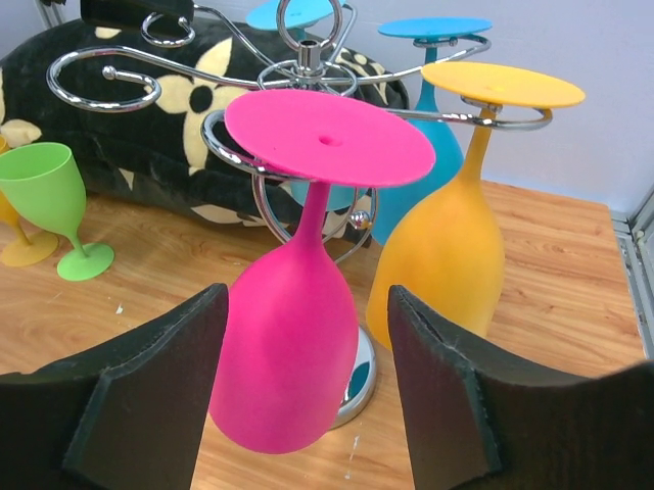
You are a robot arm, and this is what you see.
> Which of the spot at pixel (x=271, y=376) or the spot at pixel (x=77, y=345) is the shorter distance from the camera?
spot at pixel (x=271, y=376)
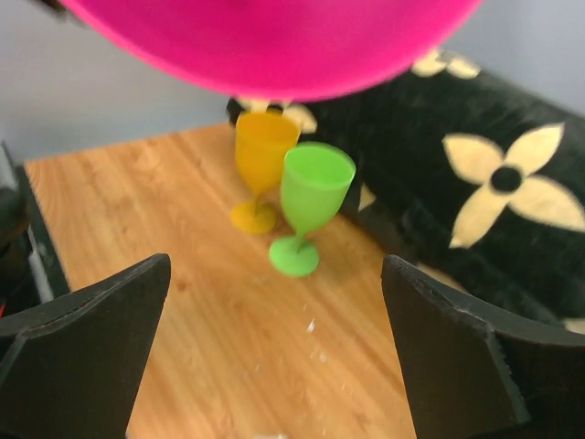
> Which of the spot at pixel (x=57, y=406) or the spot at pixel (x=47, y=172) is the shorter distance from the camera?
spot at pixel (x=57, y=406)
